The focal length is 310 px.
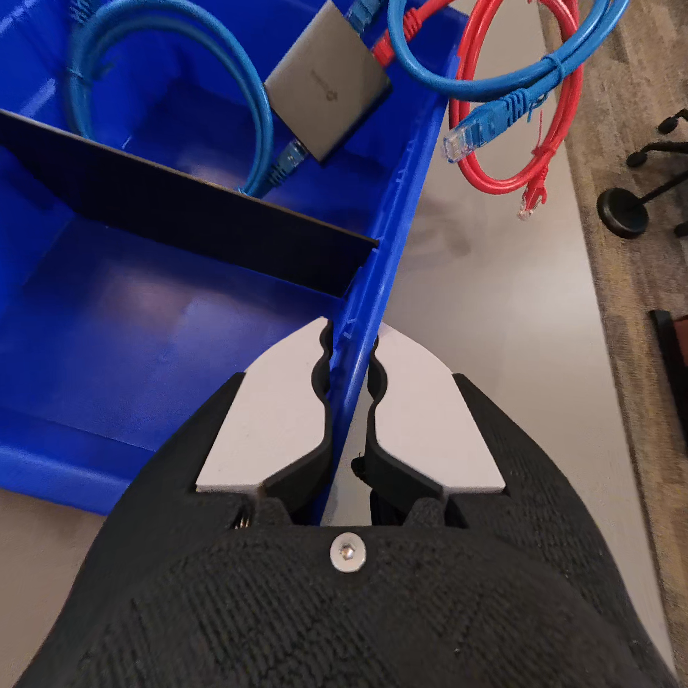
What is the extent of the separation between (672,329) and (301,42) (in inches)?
66.35

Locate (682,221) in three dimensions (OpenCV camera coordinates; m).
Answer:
(1.592, -0.575, 1.387)

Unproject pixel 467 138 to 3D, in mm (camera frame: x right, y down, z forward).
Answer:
(55, -91, 132)

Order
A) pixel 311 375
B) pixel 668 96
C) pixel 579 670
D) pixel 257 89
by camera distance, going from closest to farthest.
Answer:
pixel 579 670, pixel 311 375, pixel 257 89, pixel 668 96

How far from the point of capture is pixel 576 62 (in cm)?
12.8

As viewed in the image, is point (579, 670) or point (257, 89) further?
point (257, 89)

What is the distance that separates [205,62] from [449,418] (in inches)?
11.39

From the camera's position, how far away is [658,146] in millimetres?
1331

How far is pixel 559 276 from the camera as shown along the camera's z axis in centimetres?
26.4

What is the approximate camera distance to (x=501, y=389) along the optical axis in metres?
0.228

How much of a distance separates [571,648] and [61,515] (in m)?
0.224

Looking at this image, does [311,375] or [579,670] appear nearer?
[579,670]

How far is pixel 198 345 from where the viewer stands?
189mm

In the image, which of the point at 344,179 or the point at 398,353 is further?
the point at 344,179

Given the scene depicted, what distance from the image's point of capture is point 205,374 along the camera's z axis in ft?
0.612

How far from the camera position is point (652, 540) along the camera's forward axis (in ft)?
3.228

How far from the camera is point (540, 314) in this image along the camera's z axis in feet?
0.822

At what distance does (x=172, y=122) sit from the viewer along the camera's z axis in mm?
224

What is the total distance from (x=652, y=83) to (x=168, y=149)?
2638 millimetres

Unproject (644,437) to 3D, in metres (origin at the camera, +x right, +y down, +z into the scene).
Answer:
(1.083, 0.334, 1.074)

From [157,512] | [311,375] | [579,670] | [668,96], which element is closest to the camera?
[579,670]

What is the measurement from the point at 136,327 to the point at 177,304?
0.086 ft
